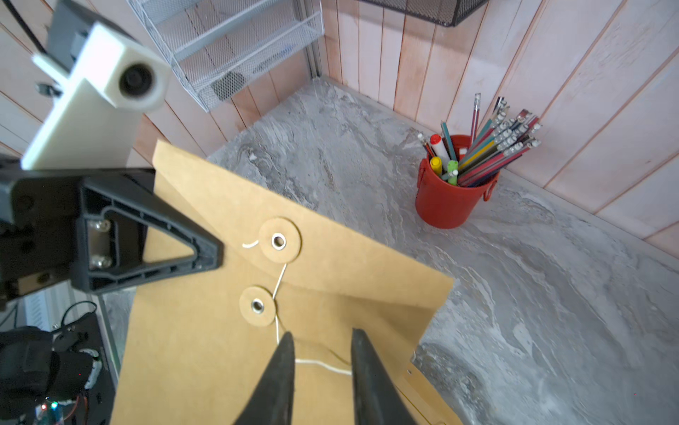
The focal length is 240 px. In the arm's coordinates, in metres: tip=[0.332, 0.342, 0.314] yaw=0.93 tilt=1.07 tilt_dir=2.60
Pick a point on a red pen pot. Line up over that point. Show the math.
Red pen pot: at (444, 202)
Where the gripper would land: (340, 354)
Error right in the picture ≈ 0.142 m
Error up in the picture ≈ 0.202 m
Picture right, in the arm's axes = (cos(yaw), sin(yaw)) = (cos(0.93), sin(0.93)) = (0.598, 0.802)
Picture up, in the arm's axes = (-sin(yaw), cos(yaw)) = (-0.802, 0.598)
Move = error right × picture right + error up × picture up = 0.142 × (0.598, 0.802) + 0.202 × (-0.802, 0.598) = (-0.077, 0.235) m
New position = tip + move = (0.332, 0.342) + (-0.077, 0.235) = (0.255, 0.577) m
Distance to move = √((-0.077)² + 0.235²) = 0.247 m
Lined up to begin with (within 0.02 m)? 0.247 ≥ 0.02, so no
